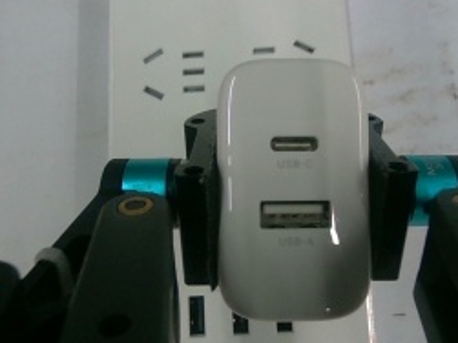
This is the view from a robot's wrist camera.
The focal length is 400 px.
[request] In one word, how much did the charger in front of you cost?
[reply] Unknown
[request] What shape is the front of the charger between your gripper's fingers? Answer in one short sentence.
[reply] It is a tall rectangle with rounded corners.
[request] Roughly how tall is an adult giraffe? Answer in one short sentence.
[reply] An adult giraffe is roughly 5 metres tall.
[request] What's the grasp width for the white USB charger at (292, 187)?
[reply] around 1.3 inches
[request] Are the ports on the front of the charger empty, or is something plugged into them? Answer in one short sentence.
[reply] Both ports on the front of the charger are empty.
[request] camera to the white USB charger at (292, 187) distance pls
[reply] around 3.5 inches
